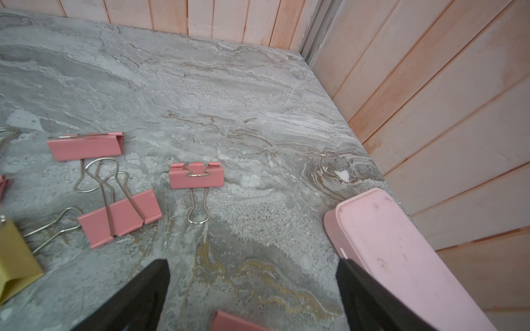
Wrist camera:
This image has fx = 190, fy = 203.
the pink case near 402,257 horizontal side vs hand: right
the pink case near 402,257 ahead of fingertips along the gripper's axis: 55 mm
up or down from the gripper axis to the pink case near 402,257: down
